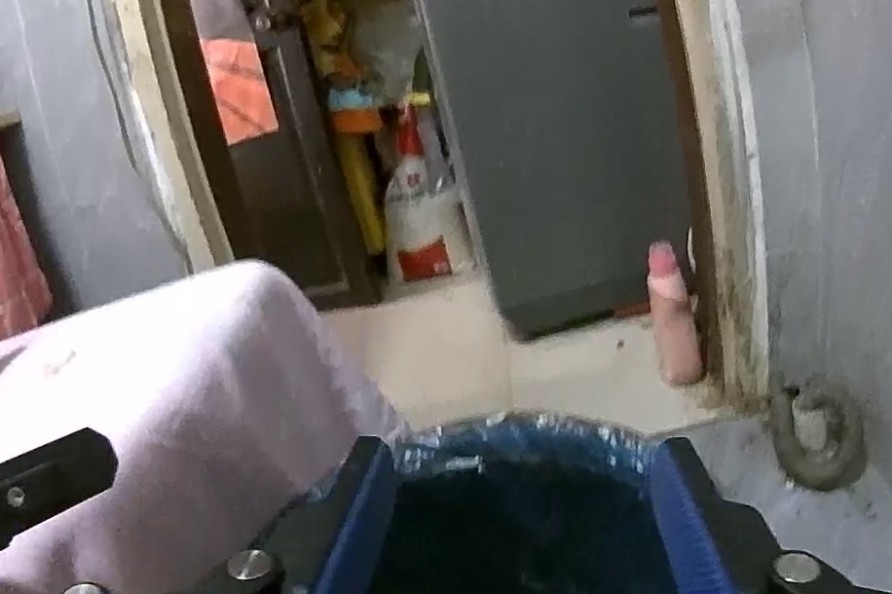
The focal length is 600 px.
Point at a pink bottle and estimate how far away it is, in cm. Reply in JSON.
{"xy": [679, 354], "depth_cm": 95.3}
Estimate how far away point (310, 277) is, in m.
1.551
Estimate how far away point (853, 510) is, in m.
0.632
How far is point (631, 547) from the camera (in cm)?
32.5
